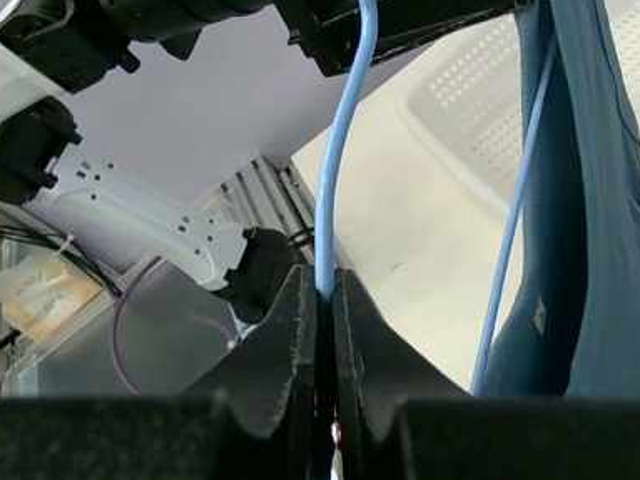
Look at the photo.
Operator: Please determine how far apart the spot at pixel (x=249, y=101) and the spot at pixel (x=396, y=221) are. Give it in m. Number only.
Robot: 0.30
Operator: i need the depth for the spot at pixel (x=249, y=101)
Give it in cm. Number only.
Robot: 93
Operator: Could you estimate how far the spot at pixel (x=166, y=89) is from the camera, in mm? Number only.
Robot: 870
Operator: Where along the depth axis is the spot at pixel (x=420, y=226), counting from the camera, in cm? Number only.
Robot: 76
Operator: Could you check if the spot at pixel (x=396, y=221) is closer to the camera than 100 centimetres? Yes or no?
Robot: yes
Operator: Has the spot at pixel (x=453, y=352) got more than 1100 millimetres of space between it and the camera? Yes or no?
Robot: no
